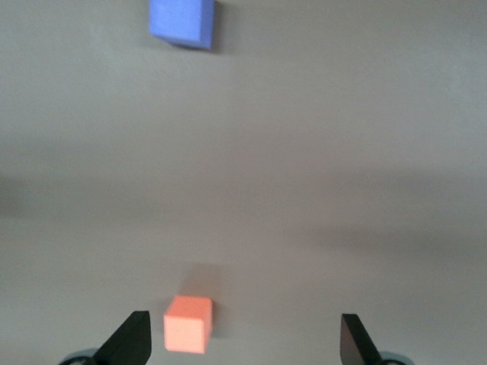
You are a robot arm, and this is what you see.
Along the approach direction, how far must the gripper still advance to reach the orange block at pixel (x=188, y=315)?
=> 13 inches
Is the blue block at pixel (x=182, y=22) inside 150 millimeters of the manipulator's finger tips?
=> no
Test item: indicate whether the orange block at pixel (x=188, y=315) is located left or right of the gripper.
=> left
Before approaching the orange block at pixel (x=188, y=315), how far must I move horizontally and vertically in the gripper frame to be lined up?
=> left 4 inches and down 6 inches
